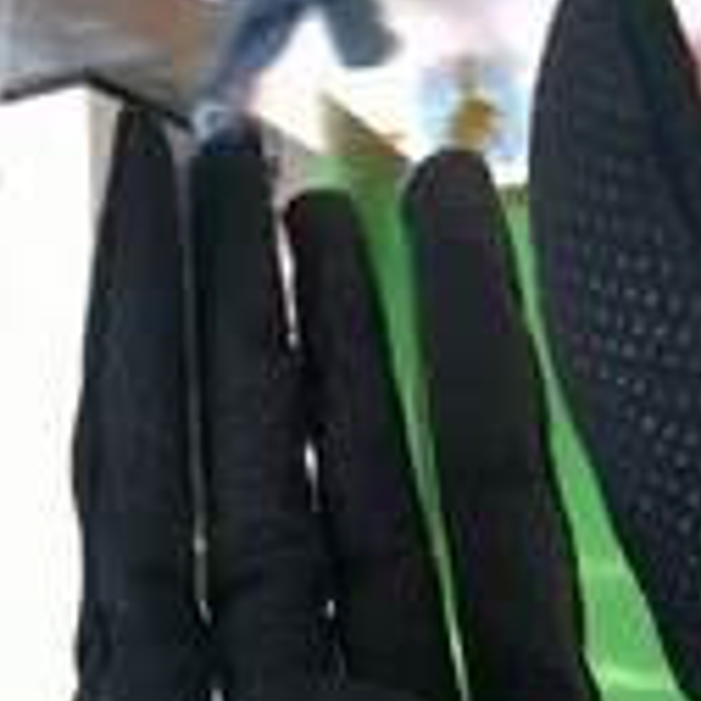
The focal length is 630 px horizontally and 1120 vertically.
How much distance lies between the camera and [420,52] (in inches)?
7.17

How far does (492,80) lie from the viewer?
0.19 m

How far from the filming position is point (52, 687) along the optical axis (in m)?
2.99

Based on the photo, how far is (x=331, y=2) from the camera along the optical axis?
0.366 feet
